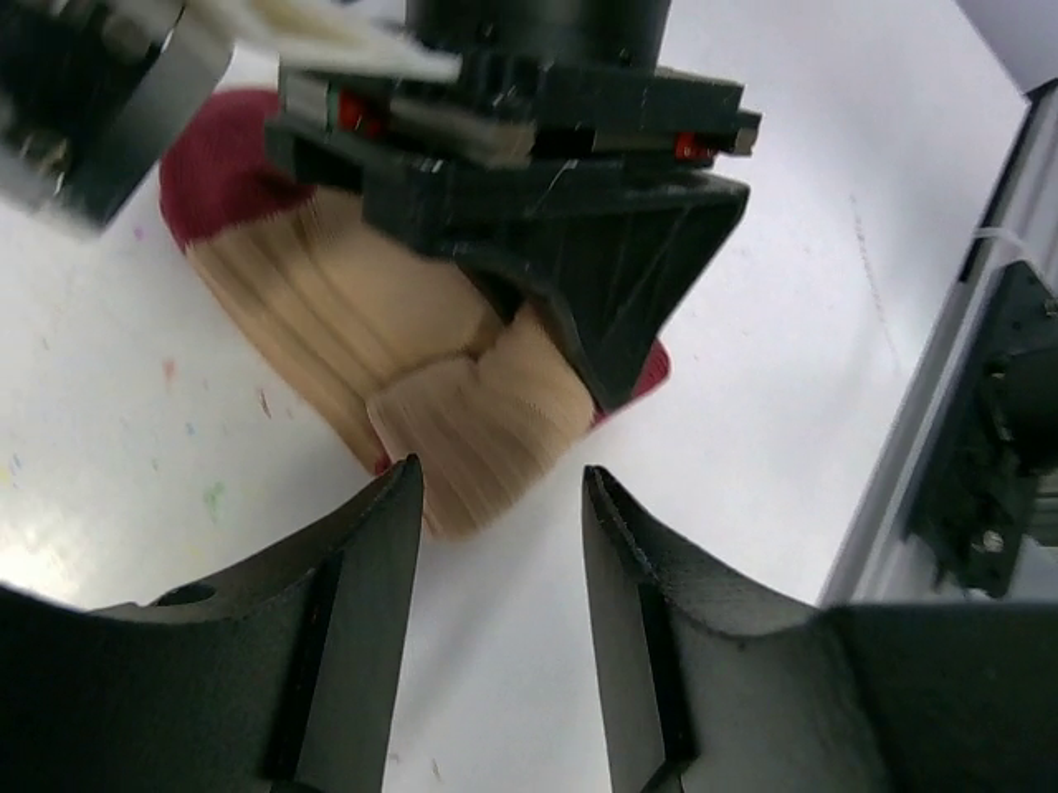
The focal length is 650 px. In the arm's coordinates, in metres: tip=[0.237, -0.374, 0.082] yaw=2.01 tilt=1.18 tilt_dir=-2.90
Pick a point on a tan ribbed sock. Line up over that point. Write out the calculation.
Tan ribbed sock: pixel (314, 314)
Spot straight below the gripper: (449, 493)
Gap right in the image ≈ -0.039 m
Gap up in the image ≈ 0.054 m
Image right, in the arm's axes = (cos(yaw), sin(yaw)) = (cos(2.01), sin(2.01)) = (-0.425, 0.905)
Image up, in the arm's axes = (-sin(yaw), cos(yaw)) = (-0.905, -0.425)
Move = gap right × image right + gap up × image up = -0.039 × (-0.425, 0.905) + 0.054 × (-0.905, -0.425) = (-0.032, -0.058) m
New position = tip + move = (0.237, -0.374) + (-0.032, -0.058) = (0.205, -0.432) m
Distance to move = √((-0.032)² + (-0.058)²) = 0.066 m
Lined up already (within 0.02 m)? 0.066 ≥ 0.02, so no
